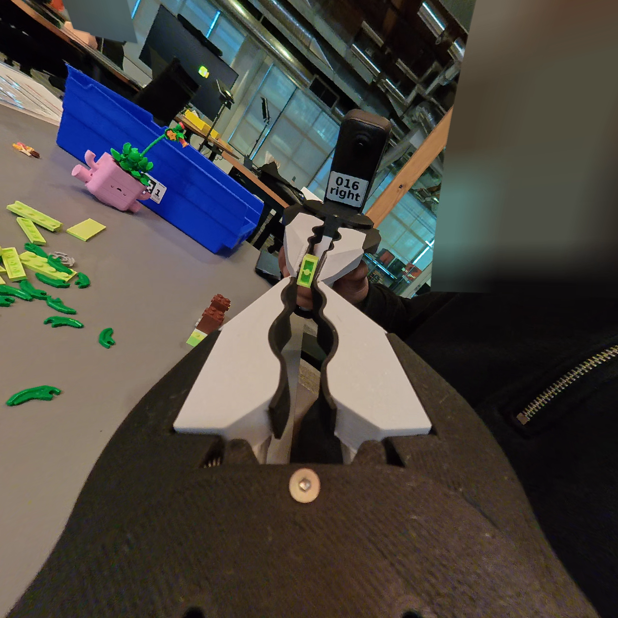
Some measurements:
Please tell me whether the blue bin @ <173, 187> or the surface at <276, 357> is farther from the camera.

blue bin @ <173, 187>

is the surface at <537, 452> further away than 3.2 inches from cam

yes

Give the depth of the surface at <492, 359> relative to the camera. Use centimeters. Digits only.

21.6

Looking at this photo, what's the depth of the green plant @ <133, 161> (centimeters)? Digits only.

32.0

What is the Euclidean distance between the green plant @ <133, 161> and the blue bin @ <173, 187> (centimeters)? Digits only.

8.0

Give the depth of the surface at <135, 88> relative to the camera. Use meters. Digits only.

2.057

